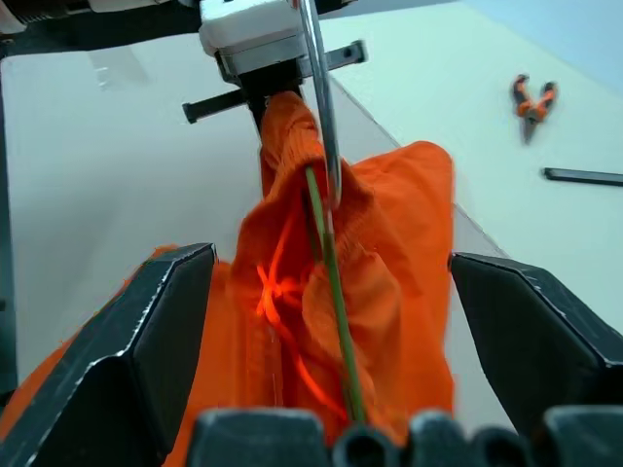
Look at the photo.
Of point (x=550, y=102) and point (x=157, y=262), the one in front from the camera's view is point (x=157, y=262).
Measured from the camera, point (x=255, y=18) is 0.173 meters away.
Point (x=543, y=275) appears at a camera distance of 0.074 meters.
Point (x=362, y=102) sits 0.499 meters from the camera.
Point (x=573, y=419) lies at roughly 0.051 meters from the camera.
